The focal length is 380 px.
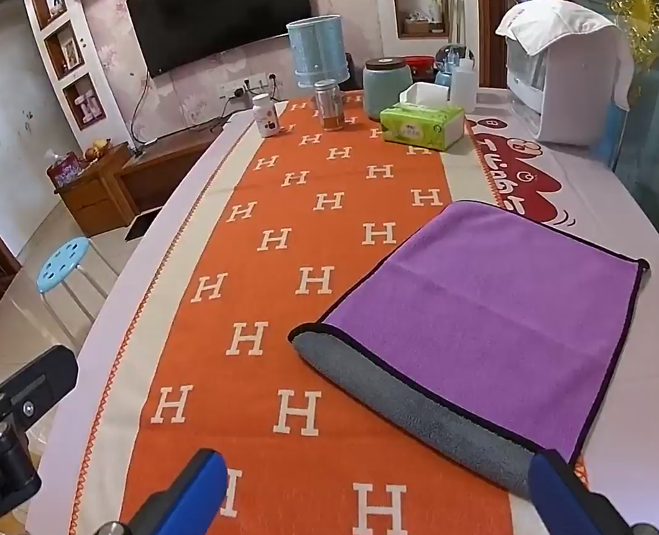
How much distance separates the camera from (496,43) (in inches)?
53.78

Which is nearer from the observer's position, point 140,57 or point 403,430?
point 403,430

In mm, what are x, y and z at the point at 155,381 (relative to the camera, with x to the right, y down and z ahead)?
(-208, 123, 400)

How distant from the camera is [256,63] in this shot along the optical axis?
2.113 meters

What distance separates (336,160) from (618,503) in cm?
67.0

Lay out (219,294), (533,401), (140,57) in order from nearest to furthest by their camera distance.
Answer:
(533,401) < (219,294) < (140,57)

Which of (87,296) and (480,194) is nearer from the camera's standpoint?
(480,194)

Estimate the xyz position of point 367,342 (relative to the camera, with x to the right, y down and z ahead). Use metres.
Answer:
(0.038, 0.075, 0.373)

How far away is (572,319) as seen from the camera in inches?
13.50

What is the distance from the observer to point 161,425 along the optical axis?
0.354 metres

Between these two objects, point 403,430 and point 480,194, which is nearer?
point 403,430

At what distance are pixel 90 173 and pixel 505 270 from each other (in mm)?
2561

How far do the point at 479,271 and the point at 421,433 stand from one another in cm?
21.1

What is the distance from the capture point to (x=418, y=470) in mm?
272

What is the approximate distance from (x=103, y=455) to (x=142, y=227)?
223.5 centimetres

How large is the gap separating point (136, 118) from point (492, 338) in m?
2.827

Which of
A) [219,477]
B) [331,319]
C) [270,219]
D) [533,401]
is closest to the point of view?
[219,477]

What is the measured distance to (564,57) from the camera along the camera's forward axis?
49.9cm

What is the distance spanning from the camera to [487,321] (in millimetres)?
364

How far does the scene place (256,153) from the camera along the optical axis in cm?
79.9

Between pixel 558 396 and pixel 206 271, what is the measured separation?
1.528 ft

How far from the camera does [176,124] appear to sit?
7.909 ft

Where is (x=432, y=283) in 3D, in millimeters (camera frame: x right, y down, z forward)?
(115, 16, 416)
